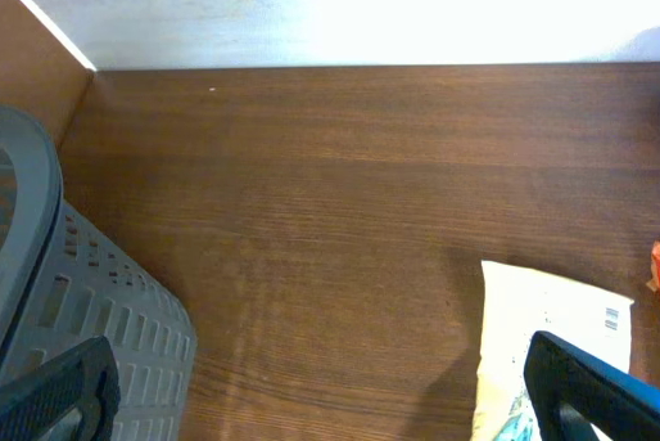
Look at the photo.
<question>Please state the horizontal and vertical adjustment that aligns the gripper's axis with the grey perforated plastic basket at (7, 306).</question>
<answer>Move the gripper 13 centimetres left and 4 centimetres down.</answer>
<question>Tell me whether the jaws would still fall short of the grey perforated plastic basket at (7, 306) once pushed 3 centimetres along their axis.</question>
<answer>Yes.</answer>
